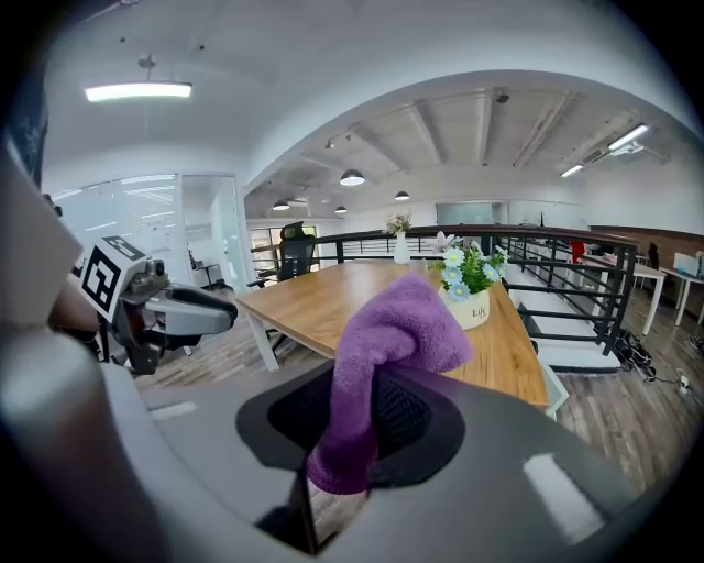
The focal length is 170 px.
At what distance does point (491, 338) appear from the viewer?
0.871ft

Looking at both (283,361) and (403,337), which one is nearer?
(403,337)

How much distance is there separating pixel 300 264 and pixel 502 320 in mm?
1584

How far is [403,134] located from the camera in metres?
3.634

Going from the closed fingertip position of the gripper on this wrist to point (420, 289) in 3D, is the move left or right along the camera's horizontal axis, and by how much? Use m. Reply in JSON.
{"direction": "right", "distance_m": 0.049}

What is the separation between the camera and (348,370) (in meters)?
0.085

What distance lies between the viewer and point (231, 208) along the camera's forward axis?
8.445 feet

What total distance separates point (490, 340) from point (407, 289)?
0.995ft

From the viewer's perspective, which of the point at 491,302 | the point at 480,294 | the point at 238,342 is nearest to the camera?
the point at 480,294

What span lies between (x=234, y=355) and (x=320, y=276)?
4.449 feet

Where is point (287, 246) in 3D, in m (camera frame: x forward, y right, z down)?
(1.660, -0.706, -0.335)

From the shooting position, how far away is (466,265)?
27.8cm

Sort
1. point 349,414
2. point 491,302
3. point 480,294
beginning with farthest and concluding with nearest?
point 491,302
point 480,294
point 349,414

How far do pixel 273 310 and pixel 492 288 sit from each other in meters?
0.750

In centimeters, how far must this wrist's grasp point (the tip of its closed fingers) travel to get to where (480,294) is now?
32.9

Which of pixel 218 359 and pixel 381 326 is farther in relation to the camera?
pixel 218 359

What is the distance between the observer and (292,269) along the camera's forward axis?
166.6cm

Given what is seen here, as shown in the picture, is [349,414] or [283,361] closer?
[349,414]

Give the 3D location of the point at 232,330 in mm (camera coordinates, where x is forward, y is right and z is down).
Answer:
(1840, -1601, 681)

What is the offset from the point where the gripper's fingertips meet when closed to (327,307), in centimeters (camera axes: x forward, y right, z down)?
(39.5, -7.7, 3.5)

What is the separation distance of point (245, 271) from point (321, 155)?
404.6 centimetres

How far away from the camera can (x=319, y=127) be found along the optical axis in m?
1.348

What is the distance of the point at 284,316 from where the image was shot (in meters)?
0.462

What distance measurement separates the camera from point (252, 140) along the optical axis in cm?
220.0

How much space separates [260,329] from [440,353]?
0.839m

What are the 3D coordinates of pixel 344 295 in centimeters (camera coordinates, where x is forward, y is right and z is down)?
(59.2, -3.5, 6.0)

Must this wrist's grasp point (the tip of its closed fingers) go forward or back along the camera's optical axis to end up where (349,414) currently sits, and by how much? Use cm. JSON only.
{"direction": "back", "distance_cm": 2.3}
